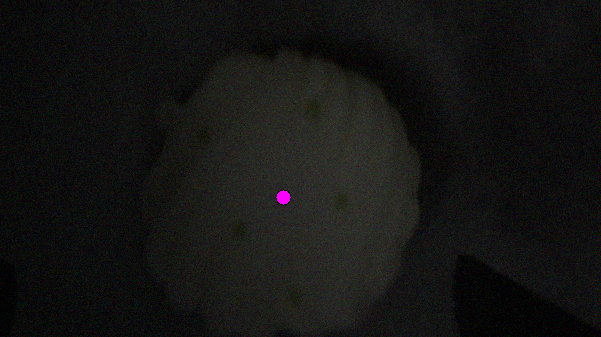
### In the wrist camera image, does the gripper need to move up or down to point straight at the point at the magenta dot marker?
Go up to aim at the point at the magenta dot marker.

